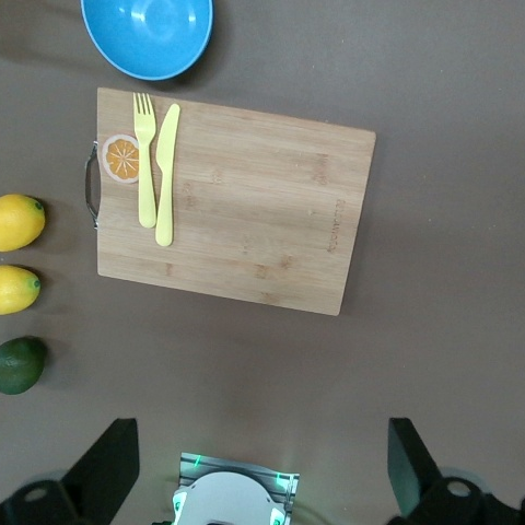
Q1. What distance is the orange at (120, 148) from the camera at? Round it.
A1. 0.51 m

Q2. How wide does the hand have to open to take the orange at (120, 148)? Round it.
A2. 0.05 m

